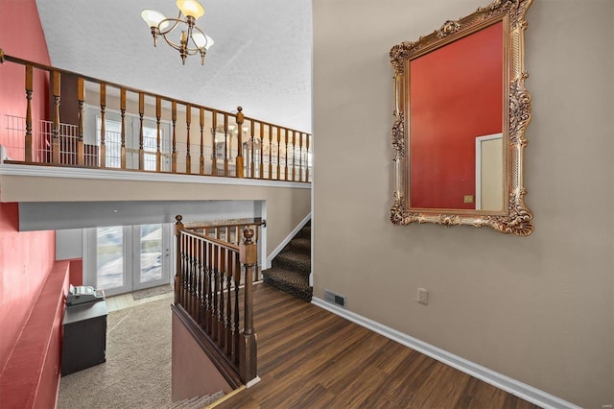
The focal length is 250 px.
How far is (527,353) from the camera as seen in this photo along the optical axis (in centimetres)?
149

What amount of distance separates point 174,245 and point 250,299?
5.74 metres

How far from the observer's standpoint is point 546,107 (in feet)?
4.57

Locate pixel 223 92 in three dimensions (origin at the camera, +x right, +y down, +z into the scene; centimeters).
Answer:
(-188, -250, 561)

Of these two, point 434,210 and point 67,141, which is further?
point 67,141

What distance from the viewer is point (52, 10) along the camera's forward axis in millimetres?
3211

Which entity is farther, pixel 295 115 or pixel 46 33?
pixel 295 115

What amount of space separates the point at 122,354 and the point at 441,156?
517 cm

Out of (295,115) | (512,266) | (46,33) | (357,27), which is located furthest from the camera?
(295,115)

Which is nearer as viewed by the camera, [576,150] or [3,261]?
[576,150]

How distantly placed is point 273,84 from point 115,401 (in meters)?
5.66

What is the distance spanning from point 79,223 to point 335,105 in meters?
2.98

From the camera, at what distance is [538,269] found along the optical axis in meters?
1.44

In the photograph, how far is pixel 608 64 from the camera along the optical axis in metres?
1.22

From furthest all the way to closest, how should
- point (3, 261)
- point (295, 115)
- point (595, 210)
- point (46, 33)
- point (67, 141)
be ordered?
point (295, 115) → point (67, 141) → point (46, 33) → point (3, 261) → point (595, 210)

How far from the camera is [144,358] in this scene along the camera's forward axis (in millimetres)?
3857

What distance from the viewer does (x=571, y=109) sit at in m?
1.32

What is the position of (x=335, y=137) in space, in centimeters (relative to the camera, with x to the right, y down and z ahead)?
(29, -68, 257)

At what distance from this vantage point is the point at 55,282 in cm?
389

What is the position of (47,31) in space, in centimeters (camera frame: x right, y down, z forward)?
(-373, -249, 360)

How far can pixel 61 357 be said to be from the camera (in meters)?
3.50

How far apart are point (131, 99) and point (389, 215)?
6674 mm

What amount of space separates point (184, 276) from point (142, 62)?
13.2 ft
